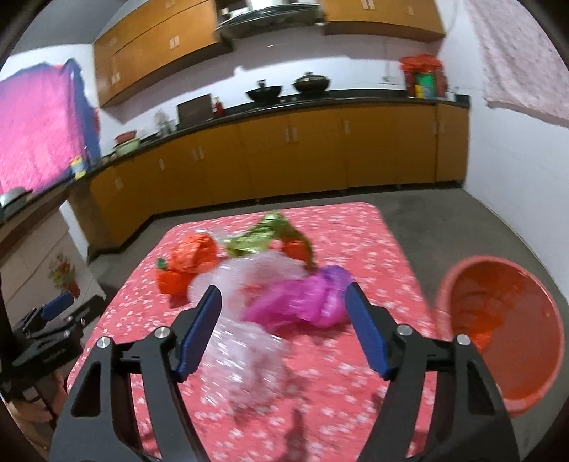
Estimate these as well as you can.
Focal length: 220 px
Between pixel [279, 411] and pixel [331, 259], the one that comes first in depth is pixel [279, 411].
Of pixel [431, 83] and pixel [437, 288], the one with the larger depth is pixel [431, 83].
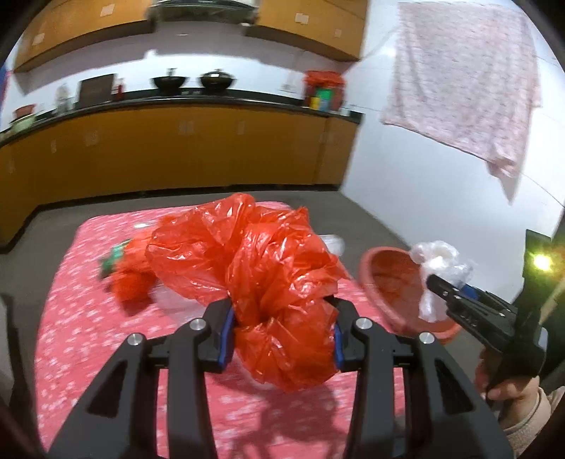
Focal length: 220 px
Between pixel [219, 365] and pixel [265, 307], the one that comes first in depth is pixel [219, 365].
Of pixel [158, 285] and pixel [298, 167], the one with the larger depth is pixel [298, 167].
